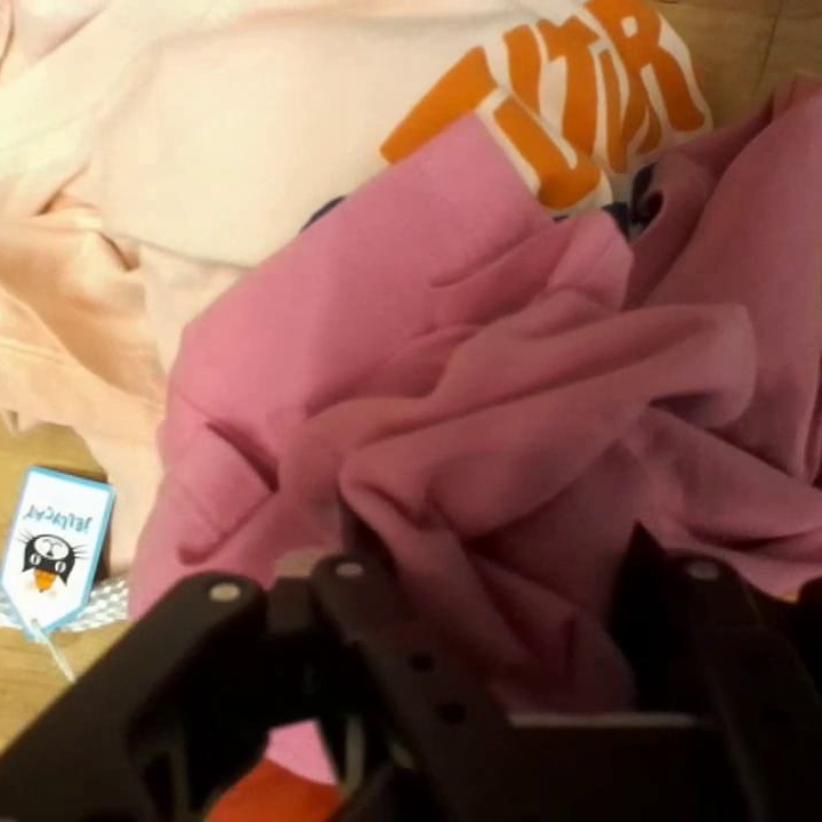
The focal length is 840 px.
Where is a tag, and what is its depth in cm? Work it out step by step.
Location: (53, 548)
Opposite edges: (31, 637), (72, 476)
Apparent size = sqrt((72 - 31)**2 + (637 - 476)**2) = 166 px
Real size ~ 5.5 cm
Distance = focal length * real size / apparent size = 840 * 5.5 / 166 = 27.8 cm
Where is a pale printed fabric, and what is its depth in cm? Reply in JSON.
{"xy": [231, 136], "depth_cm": 19.2}
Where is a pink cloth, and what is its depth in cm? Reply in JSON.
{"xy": [502, 376], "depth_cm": 13.7}
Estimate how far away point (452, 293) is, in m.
0.156
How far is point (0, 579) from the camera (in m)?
0.278
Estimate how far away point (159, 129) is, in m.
0.200
